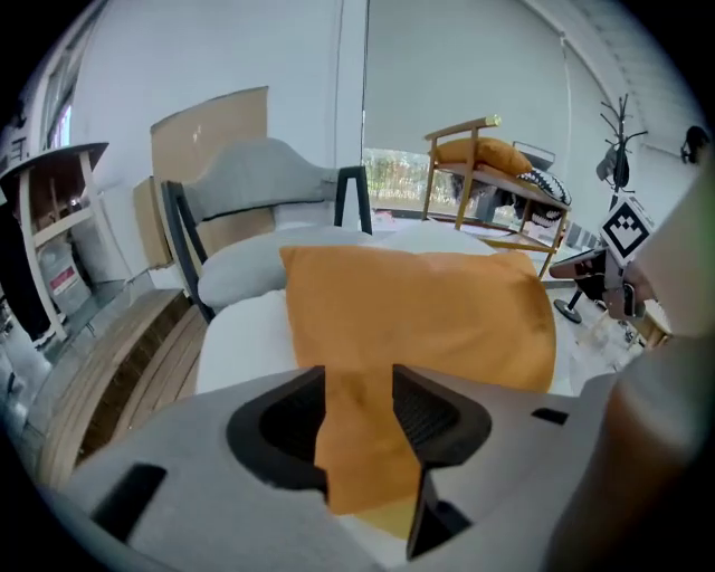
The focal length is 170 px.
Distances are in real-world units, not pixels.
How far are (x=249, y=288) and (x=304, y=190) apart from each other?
46.6 cm

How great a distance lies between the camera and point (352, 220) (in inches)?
26.03

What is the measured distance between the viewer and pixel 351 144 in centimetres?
51.2

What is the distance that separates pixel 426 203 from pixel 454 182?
207 millimetres

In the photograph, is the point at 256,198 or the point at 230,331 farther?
the point at 256,198

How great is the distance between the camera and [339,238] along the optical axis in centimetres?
43.0

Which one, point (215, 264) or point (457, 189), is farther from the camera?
point (457, 189)

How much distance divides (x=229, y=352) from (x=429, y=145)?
3.620 ft

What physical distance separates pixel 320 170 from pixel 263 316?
547 mm

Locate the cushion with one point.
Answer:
(425, 325)

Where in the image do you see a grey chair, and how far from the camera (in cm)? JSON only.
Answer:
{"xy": [257, 180], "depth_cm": 47.5}

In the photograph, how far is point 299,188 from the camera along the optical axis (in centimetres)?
54.1

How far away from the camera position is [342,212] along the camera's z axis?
576 millimetres

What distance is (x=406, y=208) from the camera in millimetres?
948

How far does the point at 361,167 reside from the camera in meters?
0.429

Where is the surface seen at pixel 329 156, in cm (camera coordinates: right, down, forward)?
(-10.5, -49.0, 53.1)

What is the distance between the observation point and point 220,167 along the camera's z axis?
1.209 ft

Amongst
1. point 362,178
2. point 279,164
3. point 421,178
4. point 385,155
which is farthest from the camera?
point 421,178

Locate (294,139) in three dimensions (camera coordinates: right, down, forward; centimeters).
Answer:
(-23.4, -55.7, 48.5)
